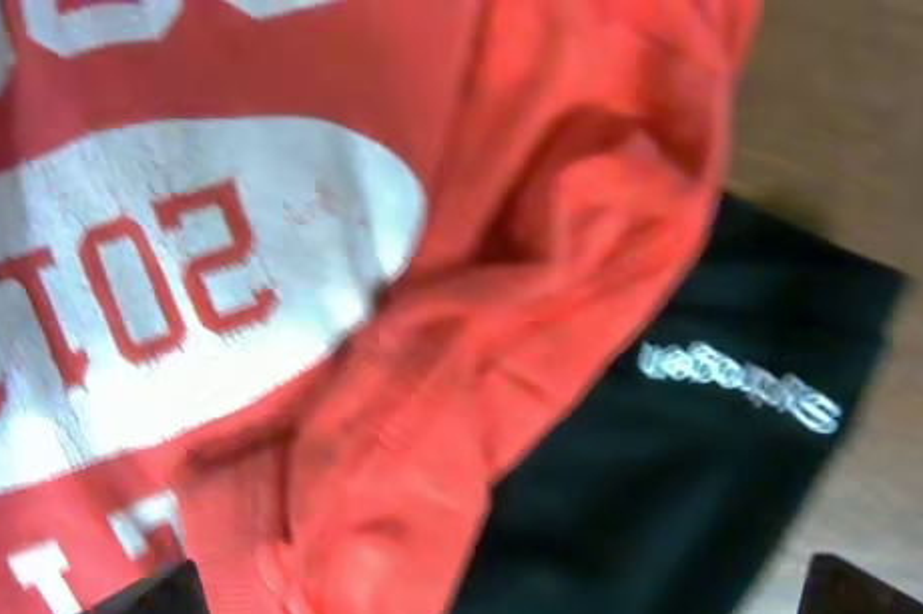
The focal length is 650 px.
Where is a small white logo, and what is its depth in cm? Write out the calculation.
Pixel: (737, 386)
Endpoints: (640, 347), (842, 415)
Size in pixels = sqrt((842 - 640)^2 + (415 - 347)^2) = 213 px
Real size: about 5.4 cm
Depth = focal length * real size / size in pixels = 650 * 5.4 / 213 = 16.5 cm
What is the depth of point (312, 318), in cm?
13.9
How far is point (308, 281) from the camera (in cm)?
13.8
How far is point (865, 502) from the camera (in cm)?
17.9
